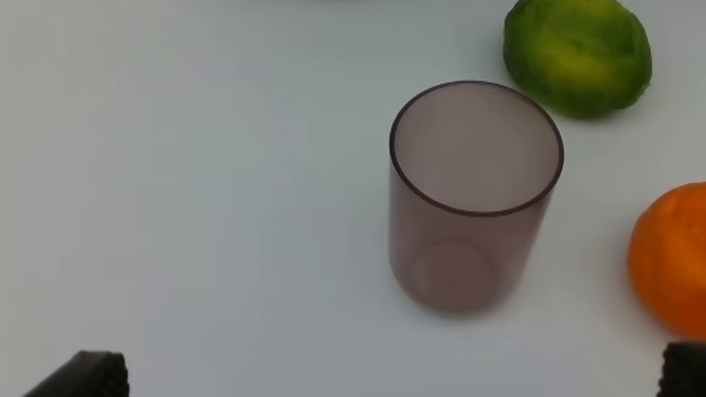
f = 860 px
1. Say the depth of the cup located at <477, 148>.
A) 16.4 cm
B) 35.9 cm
B) 35.9 cm
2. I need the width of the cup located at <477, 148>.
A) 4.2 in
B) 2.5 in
B) 2.5 in
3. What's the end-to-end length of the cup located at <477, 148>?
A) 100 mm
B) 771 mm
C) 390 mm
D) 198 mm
A) 100 mm
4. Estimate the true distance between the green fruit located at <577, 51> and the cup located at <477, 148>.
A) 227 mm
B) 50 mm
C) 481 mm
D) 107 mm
D) 107 mm
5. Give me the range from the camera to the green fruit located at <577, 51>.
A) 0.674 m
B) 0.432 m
B) 0.432 m
